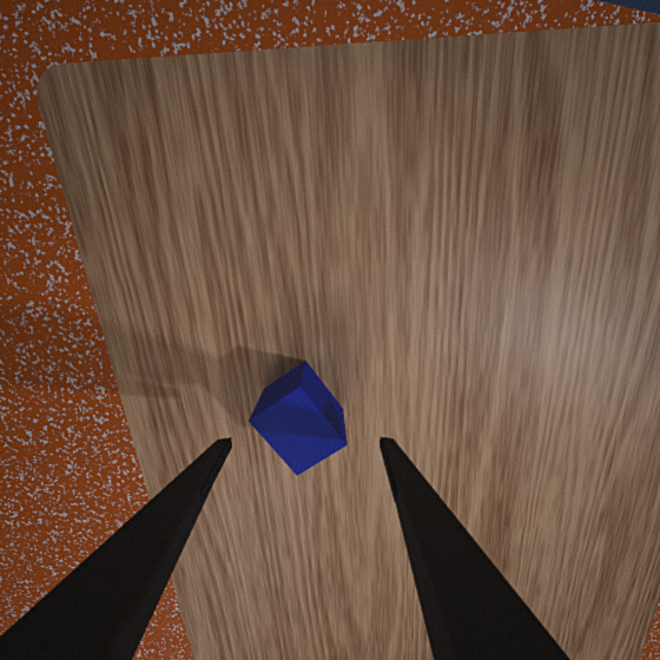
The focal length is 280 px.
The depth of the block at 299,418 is 11.3 cm.
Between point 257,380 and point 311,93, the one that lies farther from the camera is point 257,380.
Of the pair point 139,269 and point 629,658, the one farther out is point 629,658.
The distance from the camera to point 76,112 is 11.1 cm.
